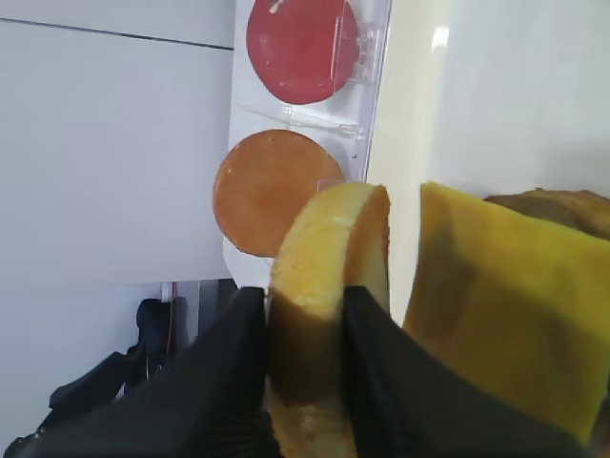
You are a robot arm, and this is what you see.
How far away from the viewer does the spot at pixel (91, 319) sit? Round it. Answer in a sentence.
The spot at pixel (91, 319) sits 141 cm from the camera.
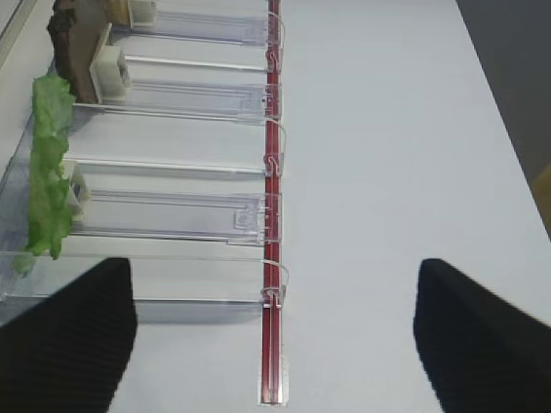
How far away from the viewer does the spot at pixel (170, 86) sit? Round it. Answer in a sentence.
The spot at pixel (170, 86) sits 40 cm from the camera.
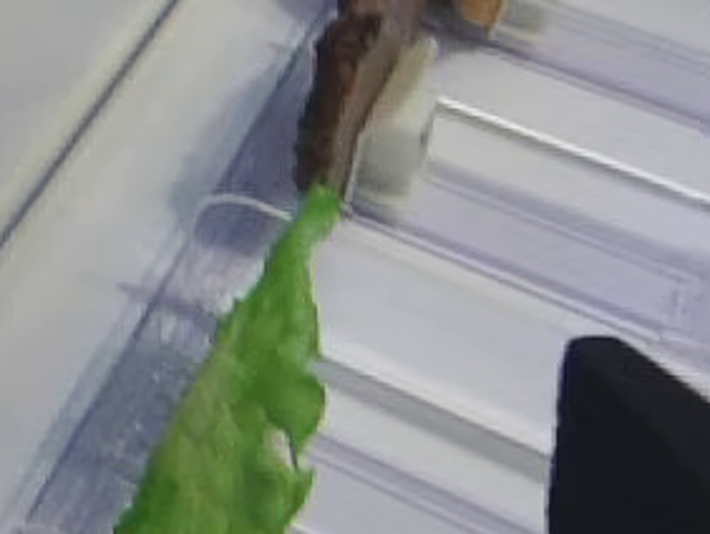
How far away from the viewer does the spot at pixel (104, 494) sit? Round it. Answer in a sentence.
The spot at pixel (104, 494) sits 35 cm from the camera.
